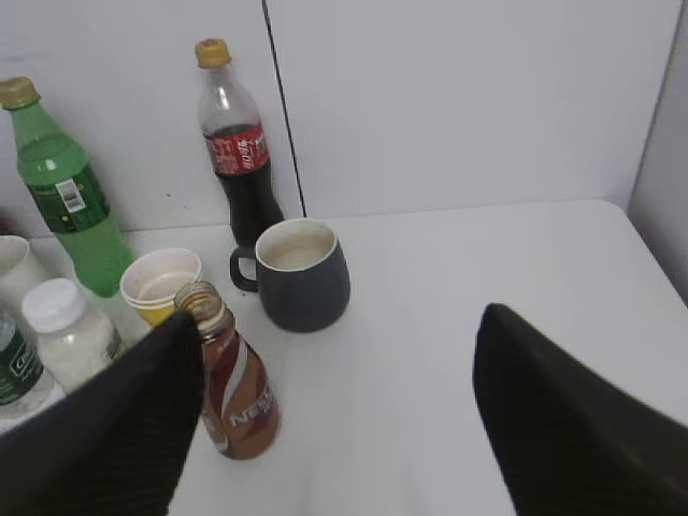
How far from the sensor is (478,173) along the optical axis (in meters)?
0.597

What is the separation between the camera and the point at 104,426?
0.248 feet

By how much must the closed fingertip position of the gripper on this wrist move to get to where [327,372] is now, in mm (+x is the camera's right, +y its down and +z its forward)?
(-15, 91, 339)

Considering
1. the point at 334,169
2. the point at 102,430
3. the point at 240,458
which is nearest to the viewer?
the point at 102,430

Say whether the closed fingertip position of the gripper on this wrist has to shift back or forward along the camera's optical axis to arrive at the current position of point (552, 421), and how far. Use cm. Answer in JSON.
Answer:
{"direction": "back", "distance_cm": 3.7}

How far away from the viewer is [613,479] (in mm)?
65

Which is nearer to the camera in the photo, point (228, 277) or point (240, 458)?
point (240, 458)

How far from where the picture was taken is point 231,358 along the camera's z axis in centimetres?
35.2

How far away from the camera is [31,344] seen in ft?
1.650

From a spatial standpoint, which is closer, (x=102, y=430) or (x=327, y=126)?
(x=102, y=430)

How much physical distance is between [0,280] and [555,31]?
0.579 m

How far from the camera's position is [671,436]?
71mm

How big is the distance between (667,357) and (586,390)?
42.2 centimetres

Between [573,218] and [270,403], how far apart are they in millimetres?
383

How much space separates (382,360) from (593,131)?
33.1cm

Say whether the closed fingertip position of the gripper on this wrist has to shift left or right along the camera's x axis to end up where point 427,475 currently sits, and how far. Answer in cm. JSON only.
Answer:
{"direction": "right", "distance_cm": 5.9}

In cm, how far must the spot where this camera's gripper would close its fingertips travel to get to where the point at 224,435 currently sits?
29.9

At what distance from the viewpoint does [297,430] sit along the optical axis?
0.421 metres

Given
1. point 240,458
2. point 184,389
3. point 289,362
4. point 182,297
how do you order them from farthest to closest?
point 289,362, point 240,458, point 182,297, point 184,389

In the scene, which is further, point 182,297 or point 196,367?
point 182,297

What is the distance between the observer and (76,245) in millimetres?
538

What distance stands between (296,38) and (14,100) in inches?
9.92

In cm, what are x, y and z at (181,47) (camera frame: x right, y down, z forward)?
(-16.2, -18.7, 52.1)

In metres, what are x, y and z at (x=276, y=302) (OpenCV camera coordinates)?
(-0.063, 0.058, 0.477)

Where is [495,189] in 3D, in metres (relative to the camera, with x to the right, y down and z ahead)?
(0.171, -0.056, 0.609)

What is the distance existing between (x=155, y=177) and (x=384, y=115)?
277mm

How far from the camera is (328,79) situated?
1.755 feet
